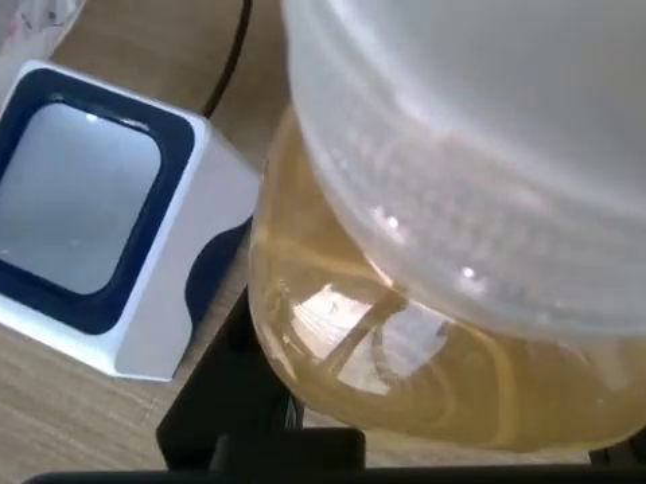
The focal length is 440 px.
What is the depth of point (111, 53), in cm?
28.1
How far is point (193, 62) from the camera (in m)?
0.278
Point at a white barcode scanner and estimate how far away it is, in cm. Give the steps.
Location: (108, 200)
Opposite edges: (41, 342), (157, 101)
Apparent size = √((157 − 41)² + (342 − 101)²) = 267 px
True size ≈ 10.8 cm
Distance = focal length × true size / apparent size = 440 × 10.8 / 267 = 17.8 cm
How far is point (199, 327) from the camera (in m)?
0.227
